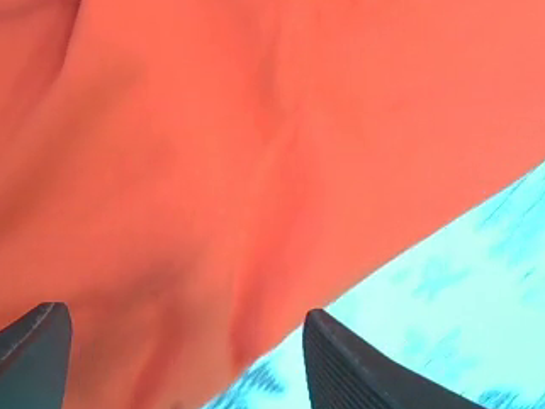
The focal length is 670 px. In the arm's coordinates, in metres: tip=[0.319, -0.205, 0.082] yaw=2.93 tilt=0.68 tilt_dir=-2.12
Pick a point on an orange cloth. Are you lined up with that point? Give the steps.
Orange cloth: pixel (157, 80)
Going straight down, the gripper lands at: (130, 249)
Error right in the picture ≈ 0.009 m
Error up in the picture ≈ 0.051 m
Picture right, in the arm's axes = (cos(yaw), sin(yaw)) = (cos(2.93), sin(2.93)) = (-0.978, 0.210)
Picture up, in the arm's axes = (-sin(yaw), cos(yaw)) = (-0.210, -0.978)
Move = error right × picture right + error up × picture up = 0.009 × (-0.978, 0.210) + 0.051 × (-0.210, -0.978) = (-0.020, -0.048) m
New position = tip + move = (0.319, -0.205) + (-0.020, -0.048) = (0.299, -0.253) m
Distance to move = √((-0.020)² + (-0.048)²) = 0.052 m
Lined up (within 0.02 m)? 0.052 ≥ 0.02, so no
